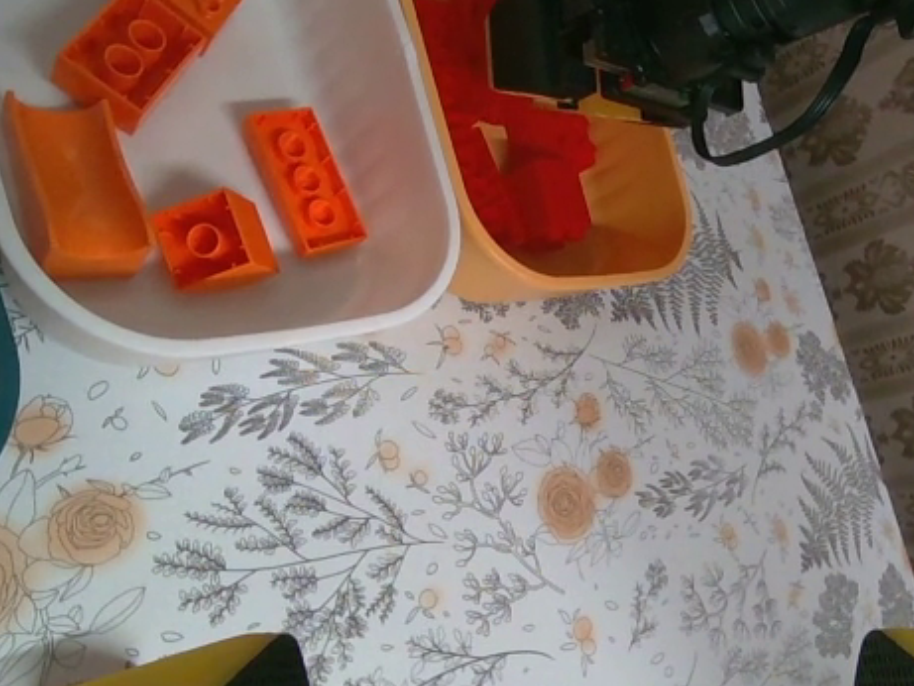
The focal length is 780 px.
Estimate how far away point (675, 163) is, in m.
0.436
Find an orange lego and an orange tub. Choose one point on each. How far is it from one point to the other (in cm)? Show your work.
Orange lego: at (292, 155), depth ≈ 34.0 cm
Orange tub: at (635, 244), depth ≈ 44.0 cm
Offset across the image ≈ 16.2 cm
Depth offset = 44.0 − 34.0 = 10.0 cm
Straight-line distance = √(offset across the image² + depth offset²) = √(16.2² + 10.0²) = 19.0 cm
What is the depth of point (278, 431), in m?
0.320
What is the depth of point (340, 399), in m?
0.341
